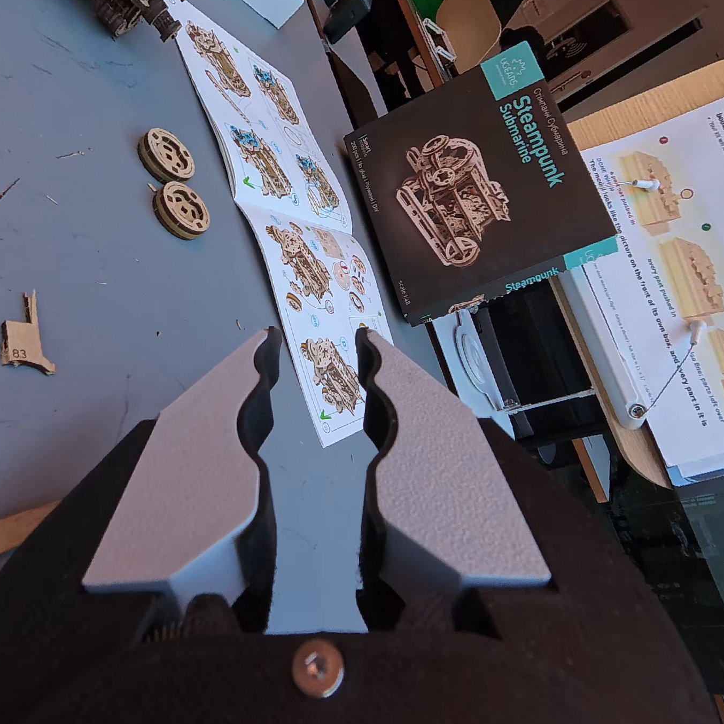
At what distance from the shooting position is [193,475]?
0.078 metres

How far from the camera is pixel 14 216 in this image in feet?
0.448

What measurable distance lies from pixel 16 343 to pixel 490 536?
0.138 meters

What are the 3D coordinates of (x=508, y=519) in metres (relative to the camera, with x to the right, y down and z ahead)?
(0.024, 0.026, 0.074)

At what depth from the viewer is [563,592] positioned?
0.064 metres

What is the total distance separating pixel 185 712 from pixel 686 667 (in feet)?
0.200

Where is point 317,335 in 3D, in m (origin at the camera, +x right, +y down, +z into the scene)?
(-0.030, -0.016, 0.265)

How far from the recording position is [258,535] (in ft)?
0.231

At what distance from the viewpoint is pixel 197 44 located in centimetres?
27.3

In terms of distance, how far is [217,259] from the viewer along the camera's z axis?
21.6 centimetres

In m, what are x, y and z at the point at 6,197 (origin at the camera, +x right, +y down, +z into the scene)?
(-0.121, -0.056, 0.136)

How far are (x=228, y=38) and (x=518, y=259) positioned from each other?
276 mm

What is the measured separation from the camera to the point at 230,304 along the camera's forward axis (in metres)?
0.212

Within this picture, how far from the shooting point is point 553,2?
4.340 metres

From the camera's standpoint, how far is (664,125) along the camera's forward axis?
1.344 ft

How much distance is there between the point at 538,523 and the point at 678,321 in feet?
1.290
